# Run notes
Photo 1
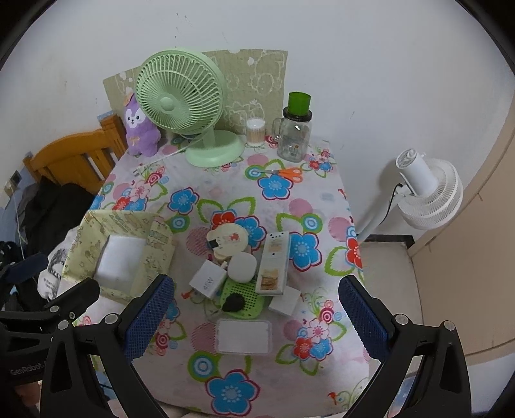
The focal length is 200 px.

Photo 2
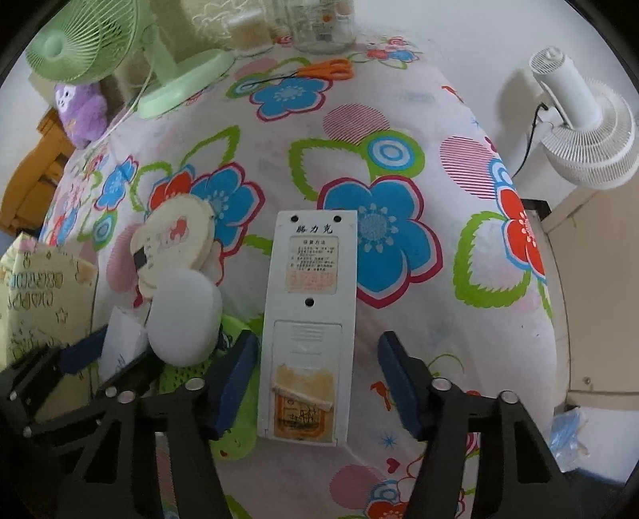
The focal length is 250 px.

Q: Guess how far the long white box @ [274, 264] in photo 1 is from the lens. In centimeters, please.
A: 32.0 cm
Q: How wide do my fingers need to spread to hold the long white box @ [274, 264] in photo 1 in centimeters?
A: 4.8 cm
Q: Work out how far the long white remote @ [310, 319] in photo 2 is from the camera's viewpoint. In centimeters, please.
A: 11.2 cm
